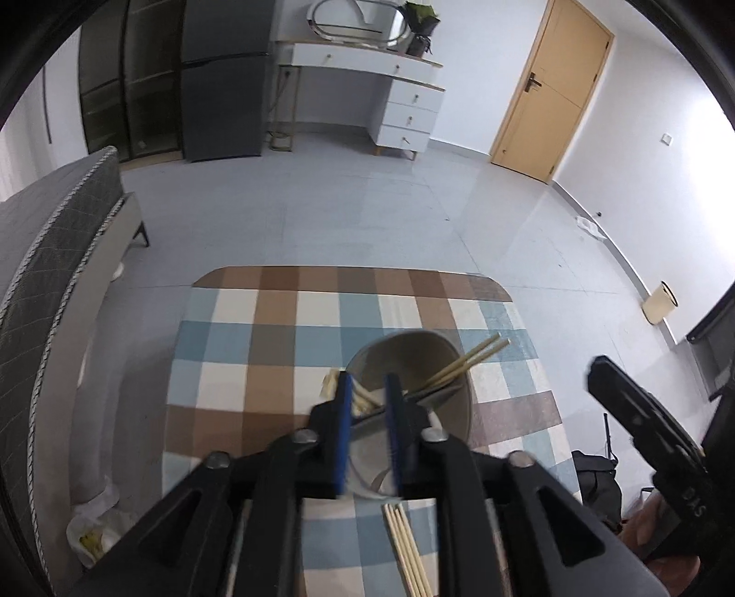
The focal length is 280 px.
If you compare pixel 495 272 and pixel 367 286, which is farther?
pixel 495 272

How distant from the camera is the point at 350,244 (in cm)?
105.2

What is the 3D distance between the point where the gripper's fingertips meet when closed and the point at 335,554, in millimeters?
246

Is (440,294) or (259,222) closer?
(440,294)

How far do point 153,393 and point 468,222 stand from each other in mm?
1509

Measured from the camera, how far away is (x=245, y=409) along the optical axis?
30.3 centimetres

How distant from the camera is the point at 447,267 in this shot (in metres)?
1.092

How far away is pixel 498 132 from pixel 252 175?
6.866 feet

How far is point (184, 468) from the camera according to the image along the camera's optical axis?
239 mm

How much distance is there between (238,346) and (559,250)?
185.6cm

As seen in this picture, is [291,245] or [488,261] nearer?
[291,245]

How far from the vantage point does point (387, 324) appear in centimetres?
42.0

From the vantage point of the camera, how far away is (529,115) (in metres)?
1.776

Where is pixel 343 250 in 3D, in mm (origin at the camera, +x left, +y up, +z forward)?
(87, 233, 1028)

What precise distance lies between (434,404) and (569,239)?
83.26 inches

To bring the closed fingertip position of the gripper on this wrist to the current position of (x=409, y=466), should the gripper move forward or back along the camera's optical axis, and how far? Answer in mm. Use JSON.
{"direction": "back", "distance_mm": 64}

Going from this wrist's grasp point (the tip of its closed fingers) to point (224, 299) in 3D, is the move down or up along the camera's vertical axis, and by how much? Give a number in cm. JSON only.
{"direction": "up", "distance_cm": 5.6}

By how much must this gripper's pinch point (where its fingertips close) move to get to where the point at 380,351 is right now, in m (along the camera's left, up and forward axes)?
(-0.009, 0.009, 0.061)

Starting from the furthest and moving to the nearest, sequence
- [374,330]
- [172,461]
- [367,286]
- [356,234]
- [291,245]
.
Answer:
[356,234], [291,245], [367,286], [374,330], [172,461]

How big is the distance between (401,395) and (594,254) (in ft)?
7.887

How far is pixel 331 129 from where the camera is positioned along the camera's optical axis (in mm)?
1771

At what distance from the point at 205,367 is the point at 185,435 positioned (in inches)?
3.73

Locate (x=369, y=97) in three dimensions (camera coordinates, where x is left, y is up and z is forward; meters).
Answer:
(-0.016, 1.563, 1.618)

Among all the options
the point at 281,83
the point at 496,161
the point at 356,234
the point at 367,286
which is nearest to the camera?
the point at 367,286

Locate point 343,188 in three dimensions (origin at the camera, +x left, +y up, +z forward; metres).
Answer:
(0.115, 0.621, 1.309)

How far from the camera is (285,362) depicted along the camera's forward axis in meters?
0.352

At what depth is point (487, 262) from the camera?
117.2cm
